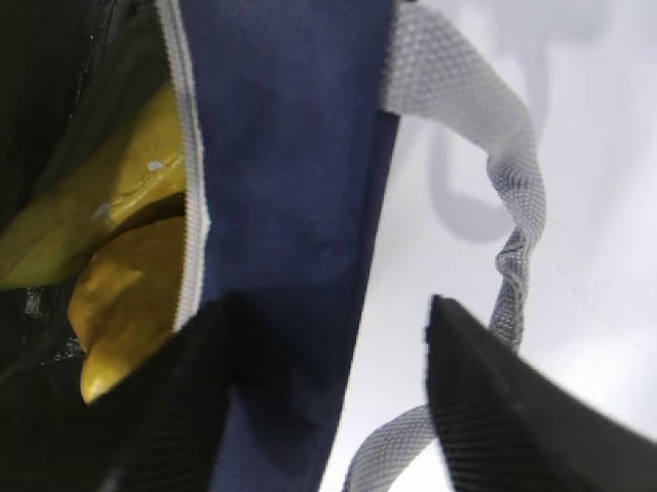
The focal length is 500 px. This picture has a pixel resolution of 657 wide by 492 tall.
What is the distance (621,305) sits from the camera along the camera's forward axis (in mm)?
248

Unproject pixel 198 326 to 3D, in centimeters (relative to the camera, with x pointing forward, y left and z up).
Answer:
(10.1, 2.6, -2.0)

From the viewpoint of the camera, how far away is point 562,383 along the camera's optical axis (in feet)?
0.831

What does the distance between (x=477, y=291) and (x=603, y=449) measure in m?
0.208

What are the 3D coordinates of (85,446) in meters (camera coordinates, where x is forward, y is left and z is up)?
(0.065, 0.031, -0.028)

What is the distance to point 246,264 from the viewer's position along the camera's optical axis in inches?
4.38

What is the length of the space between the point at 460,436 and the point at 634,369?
7.72 inches

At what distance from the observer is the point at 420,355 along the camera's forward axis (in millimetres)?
273

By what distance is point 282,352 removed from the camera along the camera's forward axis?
114 millimetres

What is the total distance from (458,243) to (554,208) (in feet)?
0.168

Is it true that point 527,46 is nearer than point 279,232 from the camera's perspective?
No

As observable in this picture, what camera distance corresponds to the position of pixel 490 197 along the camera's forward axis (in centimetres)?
26.9

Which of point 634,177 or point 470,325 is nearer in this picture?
point 470,325

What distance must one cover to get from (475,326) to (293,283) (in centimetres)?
3.9

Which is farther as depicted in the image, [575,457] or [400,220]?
[400,220]

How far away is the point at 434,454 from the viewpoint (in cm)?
26.9

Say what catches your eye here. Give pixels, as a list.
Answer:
- pear (128,297)
- navy side panel (299,154)
- banana (113,196)

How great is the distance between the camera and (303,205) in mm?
105
